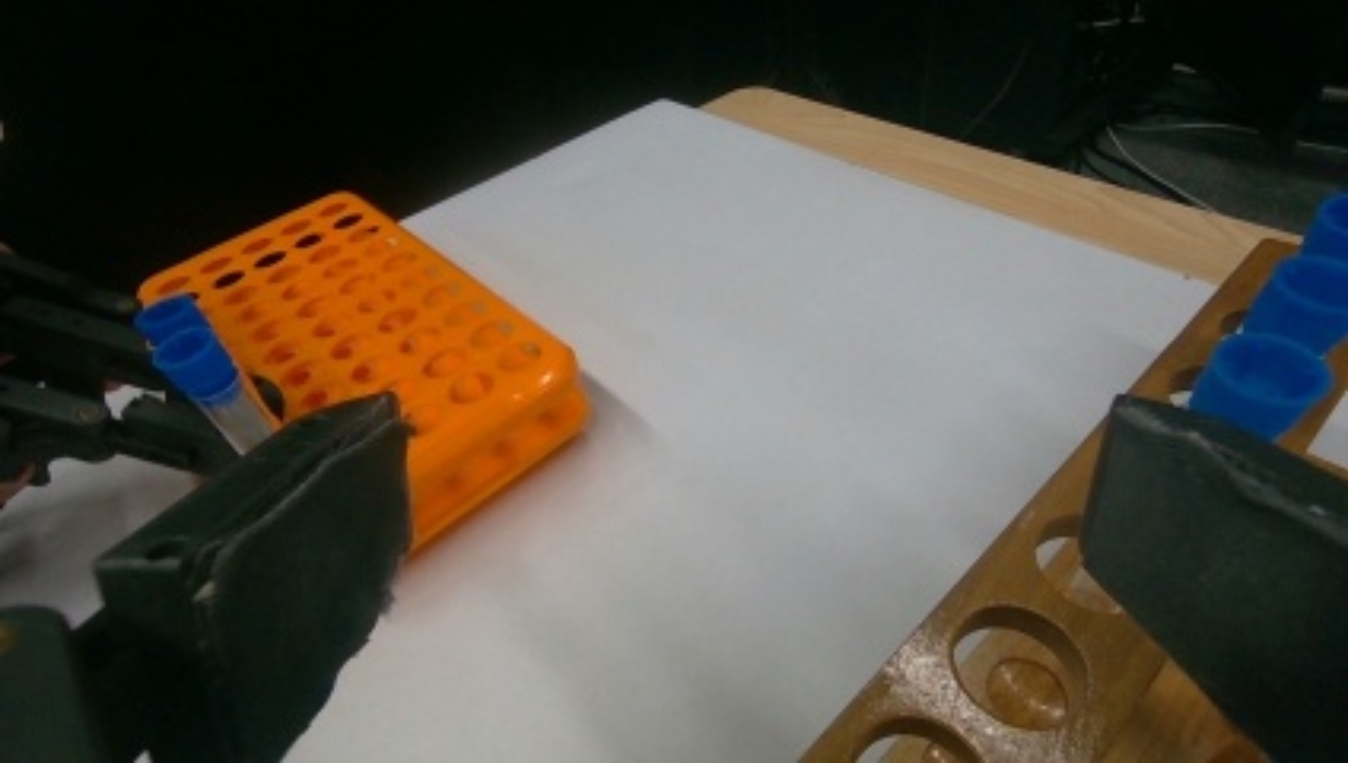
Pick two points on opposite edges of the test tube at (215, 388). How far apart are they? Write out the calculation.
Actual size ≈ 1.5 cm
Edges: (198, 405), (237, 367)
Apparent size = √((237 − 198)² + (405 − 367)²) = 54 px
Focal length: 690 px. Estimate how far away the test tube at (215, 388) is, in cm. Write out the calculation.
Depth = focal length × actual size ÷ apparent size = 690 × 1.5 ÷ 54 = 19.2 cm
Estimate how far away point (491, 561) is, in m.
0.263
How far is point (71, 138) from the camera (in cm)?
76.4
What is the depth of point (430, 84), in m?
1.027
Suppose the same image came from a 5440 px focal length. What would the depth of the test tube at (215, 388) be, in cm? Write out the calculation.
Depth = focal length × actual size ÷ apparent size = 5440 × 1.5 ÷ 54 = 151.1 cm
